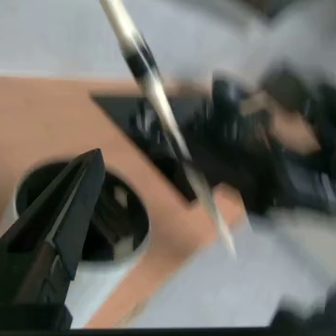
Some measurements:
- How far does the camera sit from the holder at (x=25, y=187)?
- The depth is 283 mm.
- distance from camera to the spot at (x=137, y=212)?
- About 348 mm from the camera.
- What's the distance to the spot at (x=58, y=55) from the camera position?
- It's roughly 797 mm from the lens.
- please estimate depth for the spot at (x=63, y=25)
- Close to 737 mm.
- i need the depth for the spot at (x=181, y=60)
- It's roughly 1176 mm from the lens.
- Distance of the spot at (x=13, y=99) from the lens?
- 668 mm.
